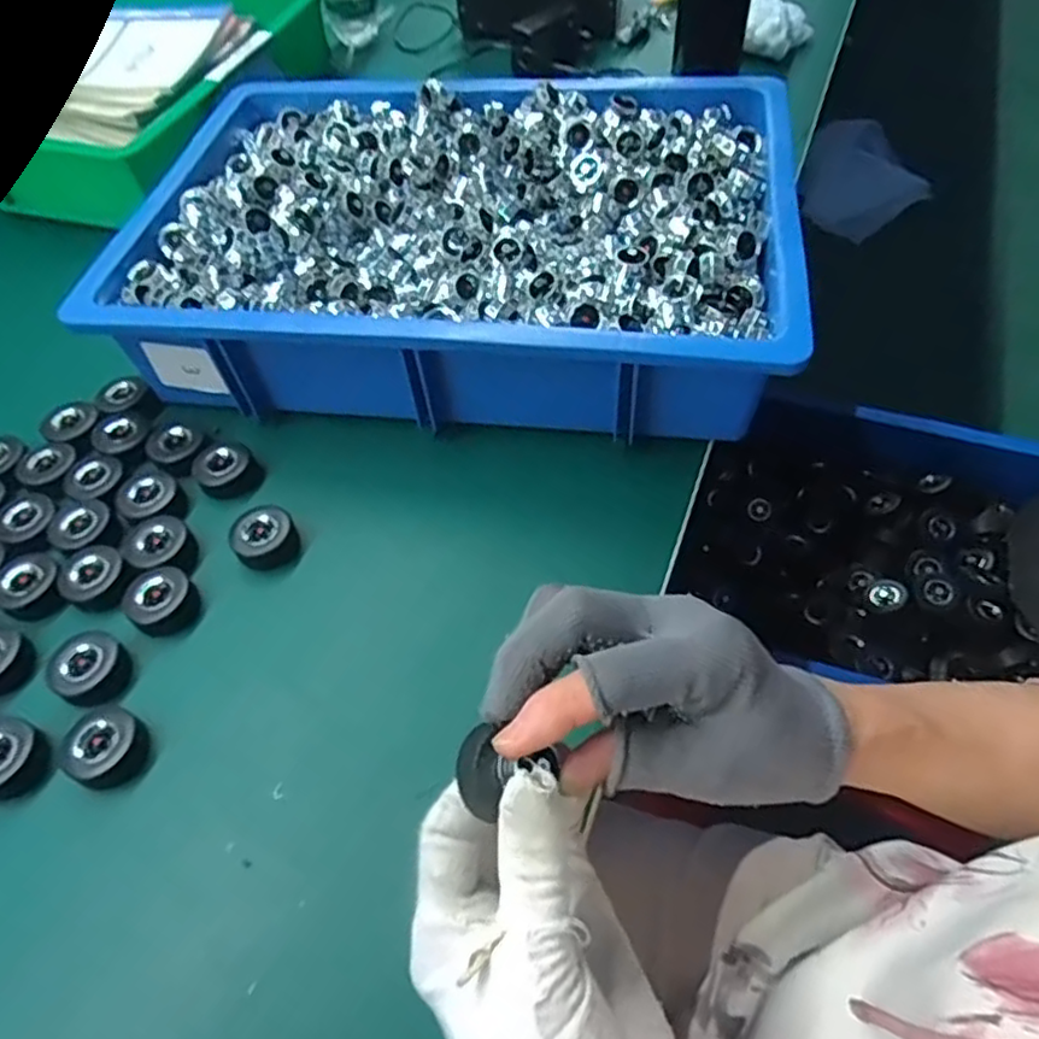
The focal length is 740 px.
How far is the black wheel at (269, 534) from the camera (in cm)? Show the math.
Edges: (229, 539), (300, 539)
Real size ≈ 4.3 cm
Size in pixels = 300 − 229 = 71 px
Distance from the camera = focal length × real size ÷ size in pixels = 740 × 4.3 ÷ 71 = 44.8 cm
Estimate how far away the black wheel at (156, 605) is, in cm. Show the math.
Edges: (121, 601), (201, 601)
Real size ≈ 4.6 cm
Size in pixels = 201 − 121 = 80 px
Distance from the camera = focal length × real size ÷ size in pixels = 740 × 4.6 ÷ 80 = 42.5 cm
